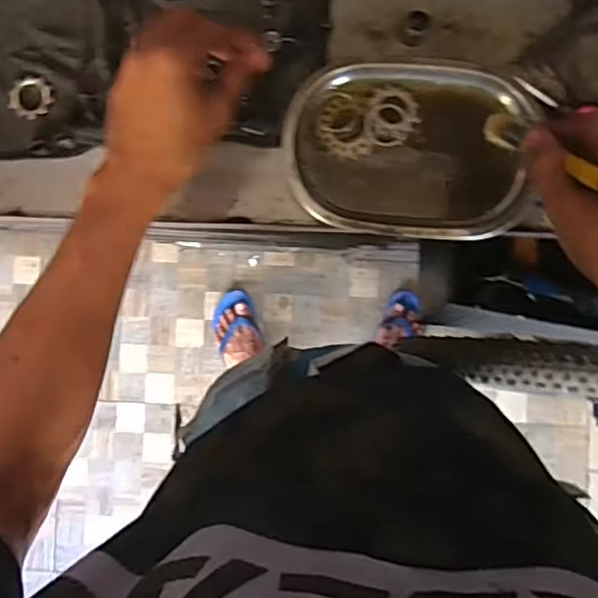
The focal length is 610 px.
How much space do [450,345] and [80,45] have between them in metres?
0.617

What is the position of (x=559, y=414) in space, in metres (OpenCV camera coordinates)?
(0.570, 0.245, 1.415)

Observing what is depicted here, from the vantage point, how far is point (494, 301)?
2.571 feet

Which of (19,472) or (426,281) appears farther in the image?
(426,281)

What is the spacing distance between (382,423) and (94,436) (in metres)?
1.186

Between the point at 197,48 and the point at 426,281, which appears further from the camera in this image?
the point at 426,281

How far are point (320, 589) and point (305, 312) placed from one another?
1119 mm

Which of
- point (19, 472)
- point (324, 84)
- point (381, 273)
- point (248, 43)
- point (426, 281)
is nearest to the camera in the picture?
point (19, 472)

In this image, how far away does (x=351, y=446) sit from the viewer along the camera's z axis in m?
0.348

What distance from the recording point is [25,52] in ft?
1.755

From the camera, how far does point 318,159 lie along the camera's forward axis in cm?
54.4

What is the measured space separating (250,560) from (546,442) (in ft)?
4.325

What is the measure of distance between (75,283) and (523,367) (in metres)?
0.604

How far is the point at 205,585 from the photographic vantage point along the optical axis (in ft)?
0.801

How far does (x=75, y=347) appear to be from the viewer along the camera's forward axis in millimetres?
388

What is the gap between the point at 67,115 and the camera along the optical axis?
0.534m

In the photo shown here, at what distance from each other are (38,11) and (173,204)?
22.6cm

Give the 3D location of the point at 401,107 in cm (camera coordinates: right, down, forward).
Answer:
(9.1, -17.3, 53.4)

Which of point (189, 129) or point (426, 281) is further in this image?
point (426, 281)

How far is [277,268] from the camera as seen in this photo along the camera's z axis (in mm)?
1412

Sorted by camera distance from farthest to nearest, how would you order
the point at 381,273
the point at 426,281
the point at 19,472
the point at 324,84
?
the point at 381,273 > the point at 426,281 > the point at 324,84 > the point at 19,472

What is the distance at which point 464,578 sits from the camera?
265 millimetres

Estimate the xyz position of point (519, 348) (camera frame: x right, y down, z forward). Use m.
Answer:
(0.278, 0.058, 0.806)
